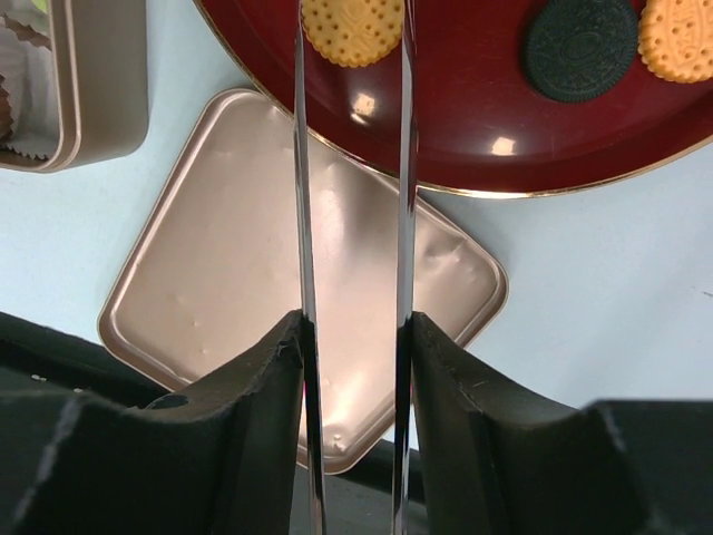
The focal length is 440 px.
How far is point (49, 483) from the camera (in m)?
0.031
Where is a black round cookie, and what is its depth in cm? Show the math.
Pixel: (582, 45)
Opposite edges: (521, 51), (635, 51)
Apparent size = 635 - 521 = 114 px
Actual size: about 4.6 cm
Depth = focal length * actual size / apparent size = 440 * 4.6 / 114 = 17.8 cm
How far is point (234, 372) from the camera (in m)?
0.094
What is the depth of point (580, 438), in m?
0.033
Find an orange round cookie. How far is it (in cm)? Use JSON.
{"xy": [351, 29], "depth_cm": 18.9}
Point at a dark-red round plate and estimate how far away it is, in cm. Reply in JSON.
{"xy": [479, 112], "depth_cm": 20.6}
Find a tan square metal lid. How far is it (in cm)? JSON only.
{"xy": [212, 290], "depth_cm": 25.6}
